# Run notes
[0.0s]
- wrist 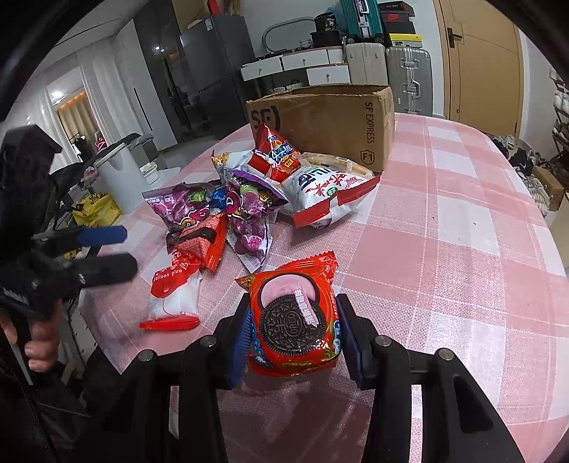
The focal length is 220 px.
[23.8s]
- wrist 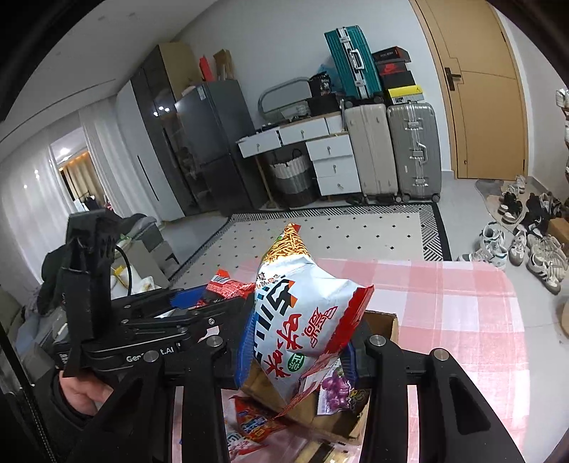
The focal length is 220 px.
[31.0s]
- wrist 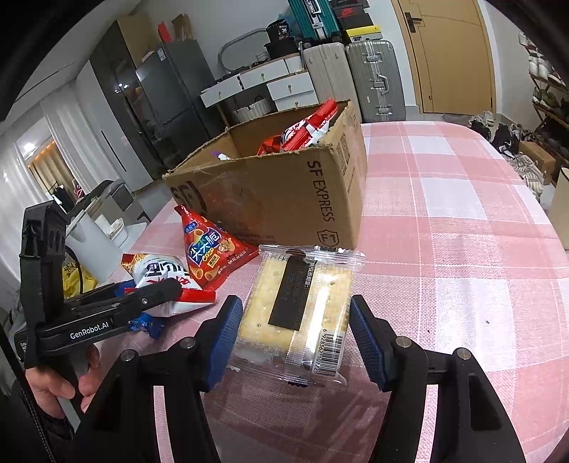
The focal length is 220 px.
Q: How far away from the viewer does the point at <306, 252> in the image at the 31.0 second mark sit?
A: I'd say 12.8 centimeters.
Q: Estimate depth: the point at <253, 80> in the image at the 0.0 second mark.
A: Estimated at 173.5 centimeters.
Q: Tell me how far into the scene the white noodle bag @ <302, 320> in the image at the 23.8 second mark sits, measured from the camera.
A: Estimated at 9.0 centimeters.
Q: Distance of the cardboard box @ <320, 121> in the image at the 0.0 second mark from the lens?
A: The cardboard box @ <320, 121> in the image at the 0.0 second mark sits about 25.0 centimeters away.
